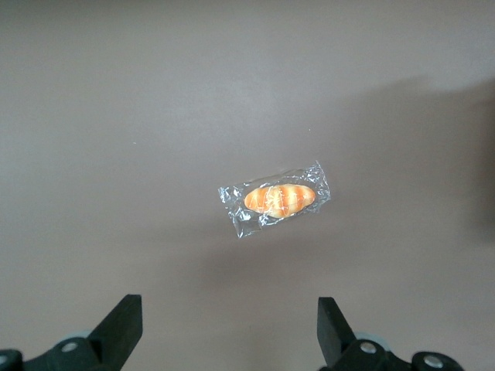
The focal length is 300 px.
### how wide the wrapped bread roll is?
~6.4 cm

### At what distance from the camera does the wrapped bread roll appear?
~55.8 cm

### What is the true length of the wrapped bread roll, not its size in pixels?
~13.1 cm

